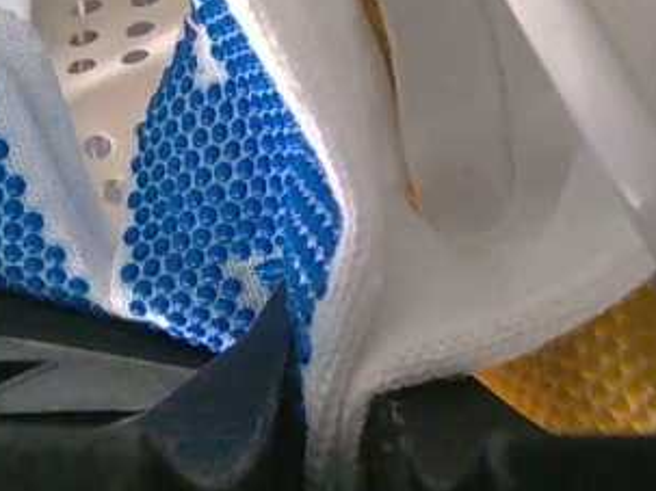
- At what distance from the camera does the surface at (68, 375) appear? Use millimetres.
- 168 millimetres
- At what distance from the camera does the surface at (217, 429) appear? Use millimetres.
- 79 millimetres
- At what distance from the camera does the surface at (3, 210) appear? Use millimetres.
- 155 millimetres
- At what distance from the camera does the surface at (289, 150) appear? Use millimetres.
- 138 millimetres
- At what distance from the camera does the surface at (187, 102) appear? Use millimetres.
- 152 millimetres
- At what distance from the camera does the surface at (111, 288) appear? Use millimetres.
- 162 millimetres
